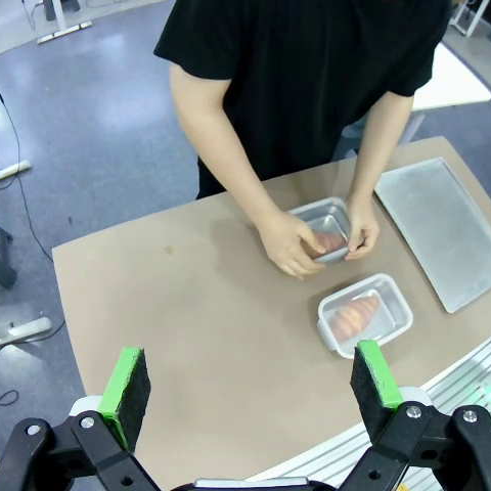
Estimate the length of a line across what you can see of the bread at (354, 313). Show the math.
Actual span ≈ 6.8 cm
Edge pixels: (348, 302), (364, 330)
Span in pixels = √((364 - 348)² + (330 - 302)²) = 32 px
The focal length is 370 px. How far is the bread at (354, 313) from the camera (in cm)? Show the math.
Depth = focal length · actual span / span in pixels = 370 · 6.8 / 32 = 78.6 cm
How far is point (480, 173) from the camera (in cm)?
229.4
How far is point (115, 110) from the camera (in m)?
2.157
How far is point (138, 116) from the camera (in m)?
2.153
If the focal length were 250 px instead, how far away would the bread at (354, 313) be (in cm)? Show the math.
Depth = focal length · actual span / span in pixels = 250 · 6.8 / 32 = 53.1 cm
